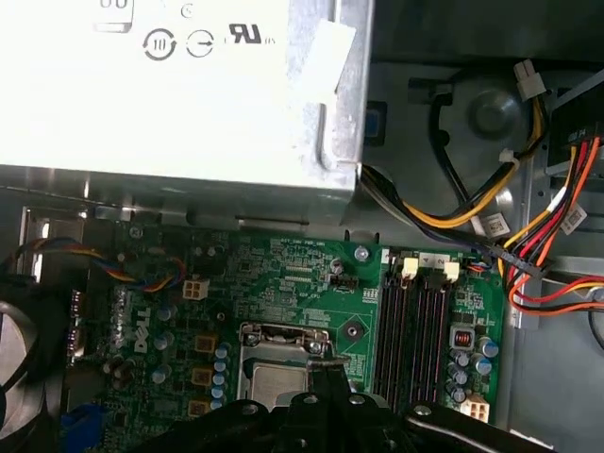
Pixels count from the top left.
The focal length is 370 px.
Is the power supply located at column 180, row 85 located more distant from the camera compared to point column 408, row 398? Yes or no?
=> no
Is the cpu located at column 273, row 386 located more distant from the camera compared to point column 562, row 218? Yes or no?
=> yes
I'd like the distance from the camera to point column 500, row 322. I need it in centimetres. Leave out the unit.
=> 20.4
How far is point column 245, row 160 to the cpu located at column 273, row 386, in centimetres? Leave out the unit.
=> 16.7
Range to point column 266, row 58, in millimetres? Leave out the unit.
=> 71
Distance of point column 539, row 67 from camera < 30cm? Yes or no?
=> yes
